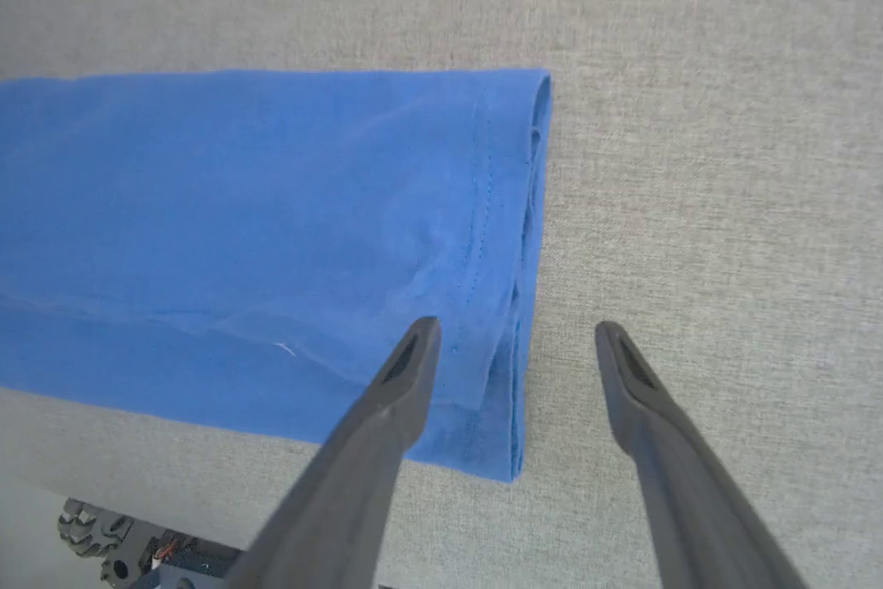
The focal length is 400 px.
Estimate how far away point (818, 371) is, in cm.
13.0
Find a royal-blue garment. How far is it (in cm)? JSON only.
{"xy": [238, 218], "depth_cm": 15.2}
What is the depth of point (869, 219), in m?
0.124
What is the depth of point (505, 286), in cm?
13.1
